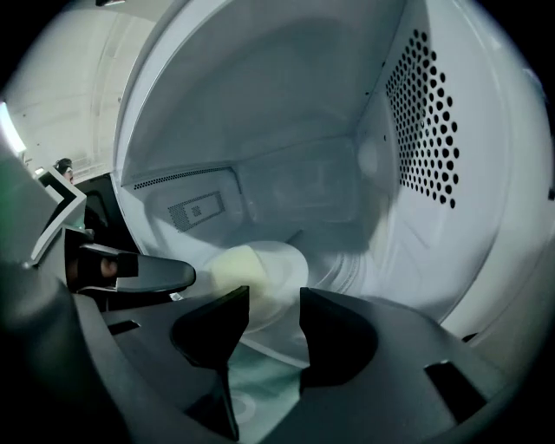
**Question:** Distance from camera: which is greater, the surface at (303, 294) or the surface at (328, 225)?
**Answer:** The surface at (328, 225)

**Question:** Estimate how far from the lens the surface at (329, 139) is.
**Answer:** ~0.212 meters

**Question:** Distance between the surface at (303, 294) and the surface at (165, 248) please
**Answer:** ~0.244 meters

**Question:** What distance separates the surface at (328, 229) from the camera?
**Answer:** ~0.256 meters

